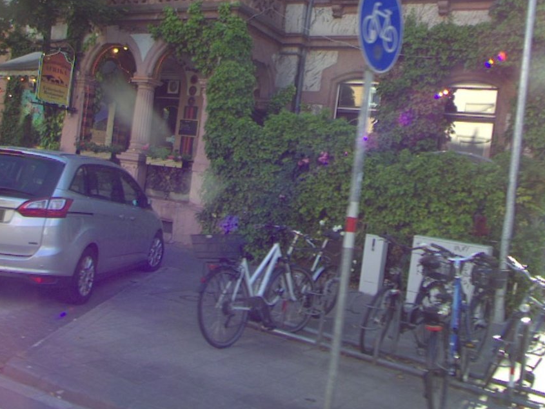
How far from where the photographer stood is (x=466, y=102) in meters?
14.0

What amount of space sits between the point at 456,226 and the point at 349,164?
6.46 feet

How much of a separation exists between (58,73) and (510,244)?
10.1 m

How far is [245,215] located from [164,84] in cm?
591

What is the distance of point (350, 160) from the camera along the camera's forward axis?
1050cm

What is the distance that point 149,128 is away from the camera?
13.7 metres

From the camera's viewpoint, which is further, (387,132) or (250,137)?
(387,132)

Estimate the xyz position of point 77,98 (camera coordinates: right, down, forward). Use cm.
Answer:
(-446, -234, 1455)

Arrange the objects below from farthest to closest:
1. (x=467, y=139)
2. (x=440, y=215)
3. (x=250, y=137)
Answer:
(x=467, y=139) > (x=250, y=137) > (x=440, y=215)

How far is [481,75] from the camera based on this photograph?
1186 centimetres

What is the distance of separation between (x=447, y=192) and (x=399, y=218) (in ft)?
2.80

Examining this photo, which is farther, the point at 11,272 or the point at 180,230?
the point at 180,230

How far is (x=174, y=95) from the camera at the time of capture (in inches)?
622

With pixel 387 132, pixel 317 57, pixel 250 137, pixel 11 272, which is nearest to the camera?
pixel 11 272

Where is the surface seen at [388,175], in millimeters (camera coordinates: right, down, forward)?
(1873, -459, 10240)

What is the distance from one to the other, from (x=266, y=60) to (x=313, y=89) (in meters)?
1.18

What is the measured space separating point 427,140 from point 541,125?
6.69 feet

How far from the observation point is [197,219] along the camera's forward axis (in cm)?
1235

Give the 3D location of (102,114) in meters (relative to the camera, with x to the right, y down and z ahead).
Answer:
(-4.53, -2.30, 16.94)

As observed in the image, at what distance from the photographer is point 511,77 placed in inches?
452

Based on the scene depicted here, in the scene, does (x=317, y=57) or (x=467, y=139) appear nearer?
(x=317, y=57)

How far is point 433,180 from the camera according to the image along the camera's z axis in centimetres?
973

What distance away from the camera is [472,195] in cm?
959
